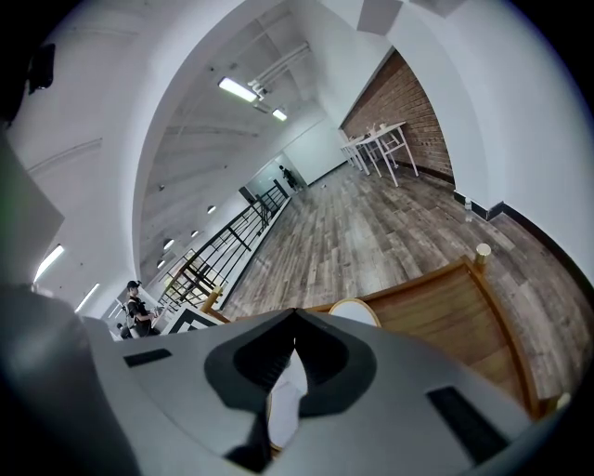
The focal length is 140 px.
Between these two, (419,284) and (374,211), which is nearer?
(419,284)

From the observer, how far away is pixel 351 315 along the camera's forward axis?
0.238 metres

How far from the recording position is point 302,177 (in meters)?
5.330

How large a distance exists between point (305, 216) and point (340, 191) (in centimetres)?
97.8

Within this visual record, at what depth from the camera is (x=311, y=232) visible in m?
2.315

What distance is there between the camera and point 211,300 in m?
0.414

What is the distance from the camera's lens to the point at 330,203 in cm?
279.7

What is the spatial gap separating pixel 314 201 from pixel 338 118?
280.1 centimetres

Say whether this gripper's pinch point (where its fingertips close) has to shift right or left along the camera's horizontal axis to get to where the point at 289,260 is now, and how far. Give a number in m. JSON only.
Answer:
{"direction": "left", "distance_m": 0.096}

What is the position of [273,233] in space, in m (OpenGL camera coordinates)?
(-0.617, 0.223, -3.771)

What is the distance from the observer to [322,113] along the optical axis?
412.6cm

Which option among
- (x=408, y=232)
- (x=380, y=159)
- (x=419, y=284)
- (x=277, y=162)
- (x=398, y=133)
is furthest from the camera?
(x=277, y=162)

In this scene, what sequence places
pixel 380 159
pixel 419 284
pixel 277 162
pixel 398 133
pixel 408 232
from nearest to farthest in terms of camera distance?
pixel 419 284
pixel 408 232
pixel 398 133
pixel 380 159
pixel 277 162

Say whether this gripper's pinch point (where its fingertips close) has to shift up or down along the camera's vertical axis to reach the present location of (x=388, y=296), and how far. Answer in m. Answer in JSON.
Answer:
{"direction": "down", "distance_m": 0.045}

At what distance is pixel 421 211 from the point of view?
3.517ft

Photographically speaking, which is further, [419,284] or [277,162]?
[277,162]

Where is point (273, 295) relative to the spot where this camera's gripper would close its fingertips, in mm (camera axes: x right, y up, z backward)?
(-270, -595, -1537)

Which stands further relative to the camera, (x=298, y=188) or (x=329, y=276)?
(x=298, y=188)

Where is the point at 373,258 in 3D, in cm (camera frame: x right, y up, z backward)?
(66.6, -14.5, -111.3)

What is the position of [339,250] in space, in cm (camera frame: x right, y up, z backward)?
(47.5, -9.4, -150.5)

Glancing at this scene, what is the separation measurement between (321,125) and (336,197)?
371.9cm

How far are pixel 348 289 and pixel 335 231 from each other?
97.2 centimetres

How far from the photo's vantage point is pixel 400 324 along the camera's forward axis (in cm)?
17.3

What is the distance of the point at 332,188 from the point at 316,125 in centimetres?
301.3

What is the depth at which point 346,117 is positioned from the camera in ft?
9.418

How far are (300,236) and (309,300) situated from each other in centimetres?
140.6

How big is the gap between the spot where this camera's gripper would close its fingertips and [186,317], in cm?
14.2
